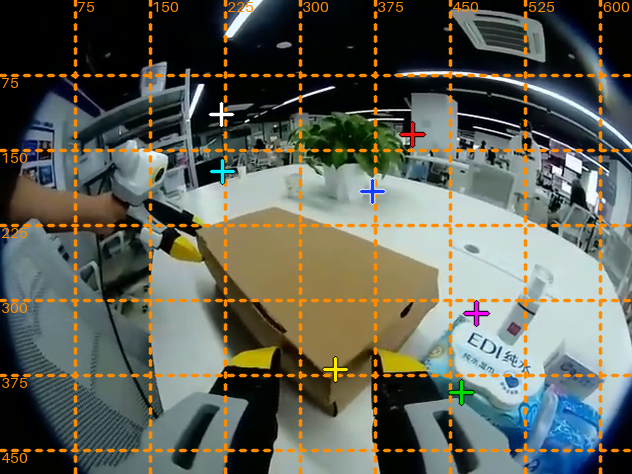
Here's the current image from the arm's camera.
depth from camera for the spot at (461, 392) Roughly 10.8 centimetres.
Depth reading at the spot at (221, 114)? Roughly 474.2 centimetres.
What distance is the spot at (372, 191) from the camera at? Roughly 81.9 centimetres.
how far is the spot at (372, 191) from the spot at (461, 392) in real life Roughly 80.4 centimetres.
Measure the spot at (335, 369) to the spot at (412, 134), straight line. Roughly 574.7 centimetres.
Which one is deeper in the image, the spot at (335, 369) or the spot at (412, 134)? The spot at (412, 134).
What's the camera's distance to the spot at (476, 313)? Roughly 23.8 centimetres.
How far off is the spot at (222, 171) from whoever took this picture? Roughly 238.3 centimetres.
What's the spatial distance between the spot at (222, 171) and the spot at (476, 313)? Roughly 292.5 centimetres.
